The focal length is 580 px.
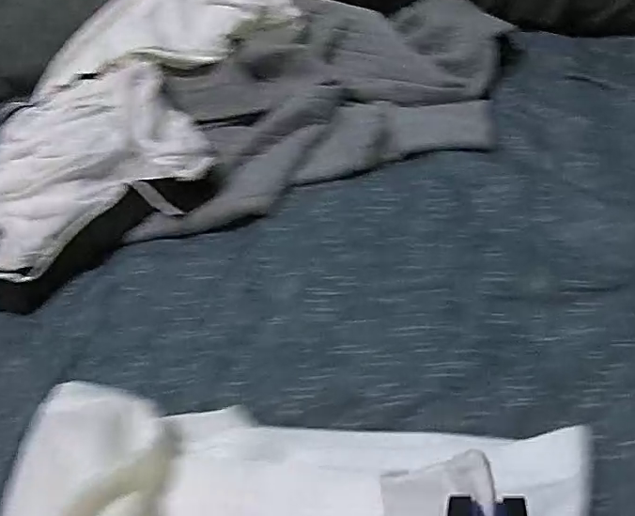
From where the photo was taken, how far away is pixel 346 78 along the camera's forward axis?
1.515 feet

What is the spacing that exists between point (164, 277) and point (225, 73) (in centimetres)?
19.7

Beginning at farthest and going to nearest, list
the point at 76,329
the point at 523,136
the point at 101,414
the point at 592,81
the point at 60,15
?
the point at 60,15 → the point at 592,81 → the point at 523,136 → the point at 76,329 → the point at 101,414

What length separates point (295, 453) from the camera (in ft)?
0.738

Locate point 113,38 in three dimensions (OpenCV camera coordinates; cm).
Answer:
(-20.7, -21.5, 50.9)

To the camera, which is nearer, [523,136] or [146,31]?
[523,136]

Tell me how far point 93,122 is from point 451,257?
0.325 m

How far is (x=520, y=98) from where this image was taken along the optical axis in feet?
1.496

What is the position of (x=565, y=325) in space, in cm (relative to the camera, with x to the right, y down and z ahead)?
(12.0, 3.1, 26.0)

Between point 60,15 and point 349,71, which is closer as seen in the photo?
point 349,71

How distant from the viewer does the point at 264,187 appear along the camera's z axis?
0.394m

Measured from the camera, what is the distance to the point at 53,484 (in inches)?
8.98

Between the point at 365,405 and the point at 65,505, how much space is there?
144 millimetres

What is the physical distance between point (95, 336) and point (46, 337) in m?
0.044

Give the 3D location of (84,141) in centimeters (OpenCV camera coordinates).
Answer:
(-19.6, -10.0, 44.4)

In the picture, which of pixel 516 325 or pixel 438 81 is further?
pixel 438 81

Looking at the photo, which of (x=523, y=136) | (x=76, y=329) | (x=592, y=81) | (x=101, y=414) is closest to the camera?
(x=101, y=414)

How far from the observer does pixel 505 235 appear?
322mm

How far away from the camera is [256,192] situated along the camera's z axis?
39.2 centimetres

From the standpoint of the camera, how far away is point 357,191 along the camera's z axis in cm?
38.5

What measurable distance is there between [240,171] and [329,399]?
8.26 inches

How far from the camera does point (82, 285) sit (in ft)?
1.240

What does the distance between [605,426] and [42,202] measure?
41.6 centimetres
